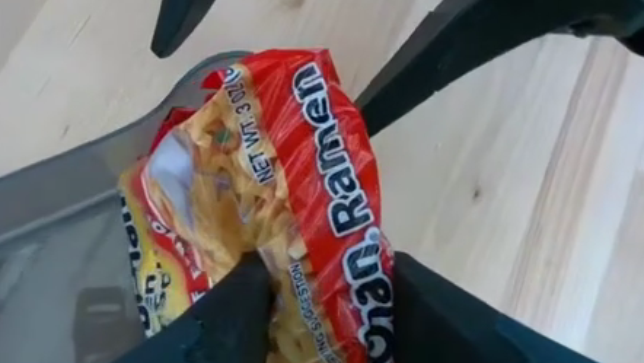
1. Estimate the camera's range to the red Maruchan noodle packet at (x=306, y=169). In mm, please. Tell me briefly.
Looks like 100 mm.
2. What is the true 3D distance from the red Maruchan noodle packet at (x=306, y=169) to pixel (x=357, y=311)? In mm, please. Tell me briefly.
I get 31 mm.
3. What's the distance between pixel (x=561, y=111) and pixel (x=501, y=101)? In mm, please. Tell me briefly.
It comes to 33 mm.
